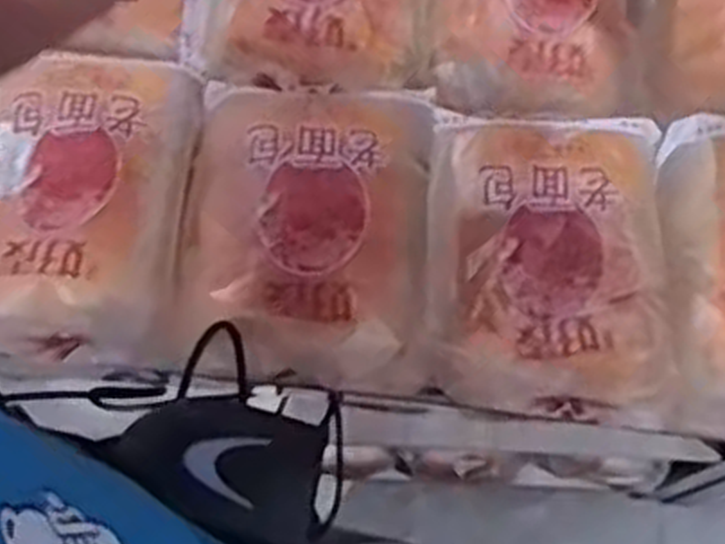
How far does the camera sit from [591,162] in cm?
67.2

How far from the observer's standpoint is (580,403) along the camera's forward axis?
0.62m

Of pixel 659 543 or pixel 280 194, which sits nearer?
pixel 280 194

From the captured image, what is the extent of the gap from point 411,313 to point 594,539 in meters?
0.96

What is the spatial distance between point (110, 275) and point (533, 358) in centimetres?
25.7

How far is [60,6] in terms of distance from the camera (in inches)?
17.23

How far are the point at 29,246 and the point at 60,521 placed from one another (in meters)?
0.37

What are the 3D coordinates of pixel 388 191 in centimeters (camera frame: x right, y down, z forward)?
(1.6, -5.0, 66.1)

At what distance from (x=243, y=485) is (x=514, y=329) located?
0.20 metres

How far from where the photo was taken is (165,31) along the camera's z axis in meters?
0.72

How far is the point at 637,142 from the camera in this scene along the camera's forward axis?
2.236 feet

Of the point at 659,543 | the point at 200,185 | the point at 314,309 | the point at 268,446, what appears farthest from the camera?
the point at 659,543

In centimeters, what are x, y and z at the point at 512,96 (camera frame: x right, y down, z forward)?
(9.8, -11.5, 69.5)

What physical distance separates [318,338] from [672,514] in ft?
3.31

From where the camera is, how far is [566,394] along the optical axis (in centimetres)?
62.7

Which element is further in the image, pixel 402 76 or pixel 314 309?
pixel 402 76

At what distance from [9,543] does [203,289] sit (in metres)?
0.39

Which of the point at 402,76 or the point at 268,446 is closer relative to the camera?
the point at 268,446

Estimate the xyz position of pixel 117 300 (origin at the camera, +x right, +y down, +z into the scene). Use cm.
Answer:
(-14.5, 1.7, 66.4)

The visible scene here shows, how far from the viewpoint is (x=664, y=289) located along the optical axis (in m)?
0.66

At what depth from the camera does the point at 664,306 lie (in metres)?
0.65

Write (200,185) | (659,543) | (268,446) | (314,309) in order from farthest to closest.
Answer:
(659,543) → (200,185) → (314,309) → (268,446)

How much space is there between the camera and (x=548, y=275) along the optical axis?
65.6 cm
